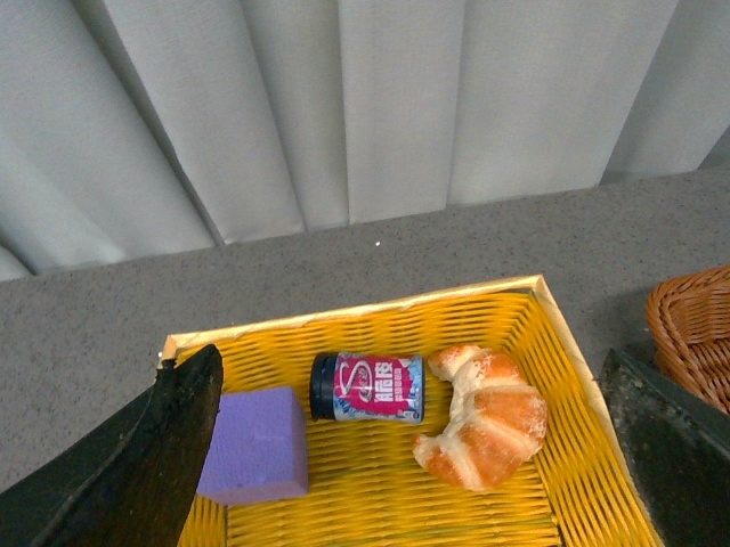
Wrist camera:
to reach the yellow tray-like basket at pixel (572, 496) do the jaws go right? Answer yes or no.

yes

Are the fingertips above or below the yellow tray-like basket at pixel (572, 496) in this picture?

above

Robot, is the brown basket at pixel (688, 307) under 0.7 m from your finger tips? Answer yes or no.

yes

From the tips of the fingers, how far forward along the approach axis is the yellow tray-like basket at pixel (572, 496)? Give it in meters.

0.100 m

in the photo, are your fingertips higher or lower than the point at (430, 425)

higher

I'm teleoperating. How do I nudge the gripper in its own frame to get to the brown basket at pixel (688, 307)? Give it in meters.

0.229 m right, then 0.116 m down, then 0.198 m forward

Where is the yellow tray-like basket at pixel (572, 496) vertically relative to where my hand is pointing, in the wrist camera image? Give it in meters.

0.195 m down

